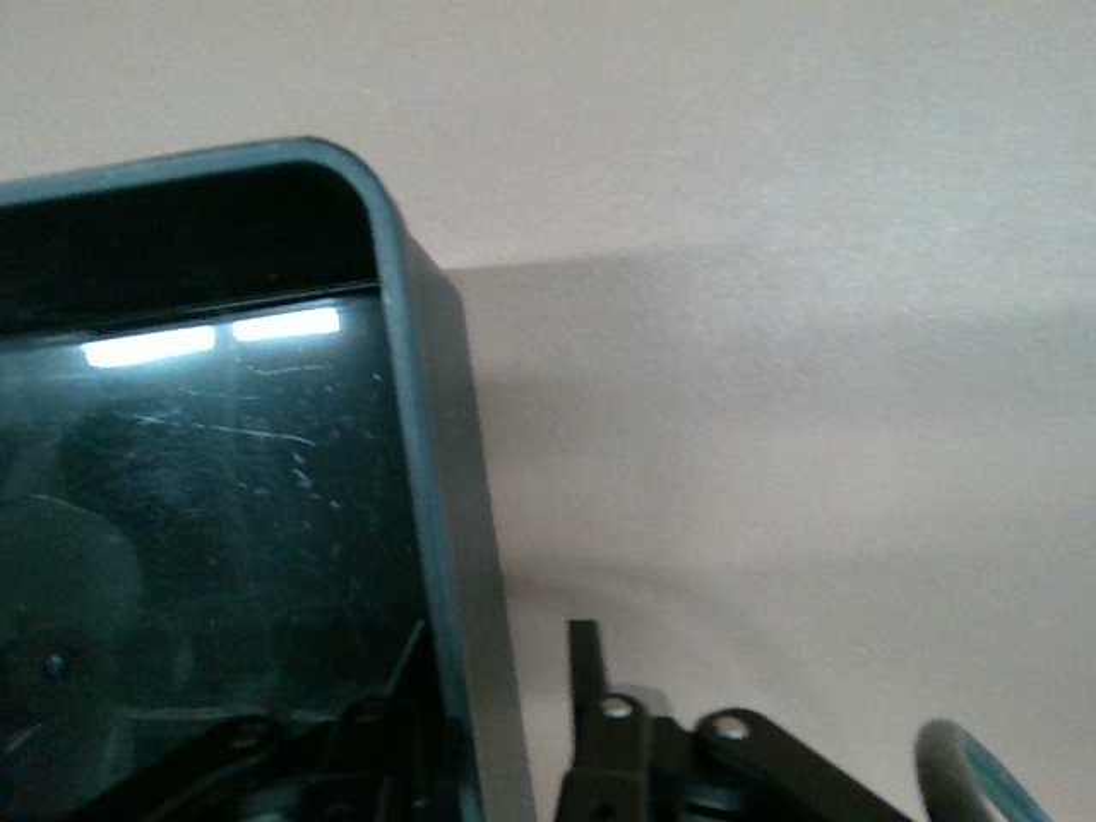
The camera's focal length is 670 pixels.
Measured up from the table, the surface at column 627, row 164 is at 0mm.
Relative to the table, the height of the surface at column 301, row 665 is 16mm.
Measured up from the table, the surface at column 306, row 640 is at 16mm.
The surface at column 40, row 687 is 17mm above the table.
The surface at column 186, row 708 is 17mm above the table.
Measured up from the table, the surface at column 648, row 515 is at 0mm.
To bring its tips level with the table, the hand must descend 51mm.
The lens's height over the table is 206mm.
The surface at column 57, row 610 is 16mm above the table.
